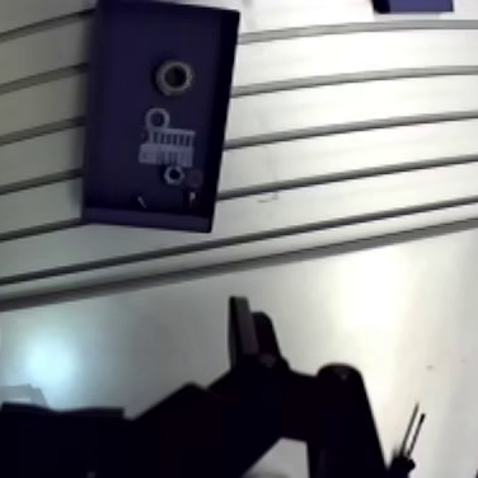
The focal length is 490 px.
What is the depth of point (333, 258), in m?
0.511
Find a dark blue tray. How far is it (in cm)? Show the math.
Location: (151, 33)
Edges: (88, 108), (226, 122)
Span in pixels = √((226 − 88)² + (122 − 108)²) = 139 px
Physical span ≈ 12.7 cm
Depth = focal length × physical span ÷ span in pixels = 490 × 12.7 ÷ 139 = 44.8 cm
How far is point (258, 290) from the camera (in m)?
0.520
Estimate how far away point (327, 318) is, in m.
0.540
